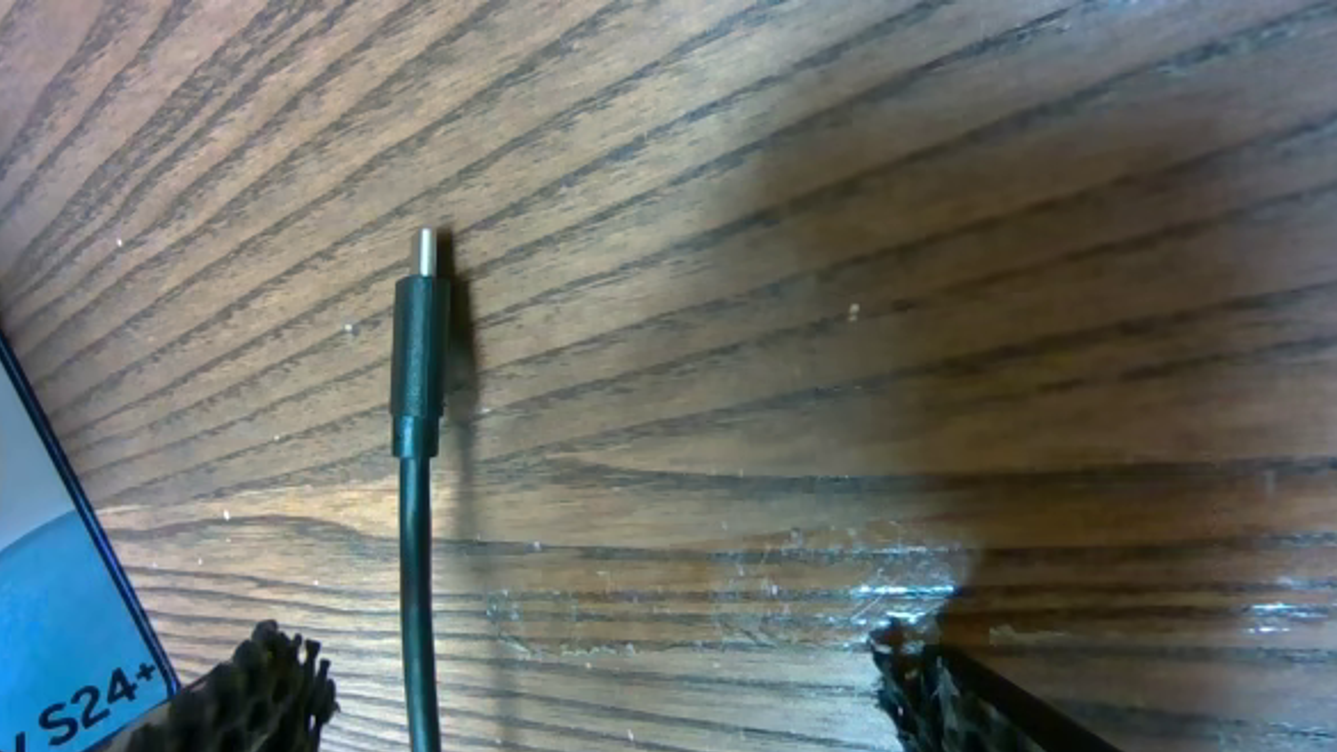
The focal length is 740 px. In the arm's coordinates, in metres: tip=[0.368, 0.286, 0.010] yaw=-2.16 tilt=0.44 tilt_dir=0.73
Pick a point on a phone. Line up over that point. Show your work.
Phone: pixel (35, 666)
Spot straight below the gripper: (679, 602)
Offset right in the picture ≈ -0.149 m
Offset up in the picture ≈ -0.047 m
Picture right, in the arm's axes = (cos(yaw), sin(yaw)) = (cos(-2.16), sin(-2.16)) = (-0.556, -0.831)
Picture up, in the arm's axes = (-sin(yaw), cos(yaw)) = (0.831, -0.556)
Move = offset right · picture right + offset up · picture up = -0.149 · (-0.556, -0.831) + (-0.047) · (0.831, -0.556) = (0.044, 0.150) m
New position = tip + move = (0.368, 0.286) + (0.044, 0.150) = (0.412, 0.436) m
Distance to move = √(0.044² + 0.150²) = 0.156 m
Lined up to begin with (within 0.02 m)? 0.156 ≥ 0.02, so no
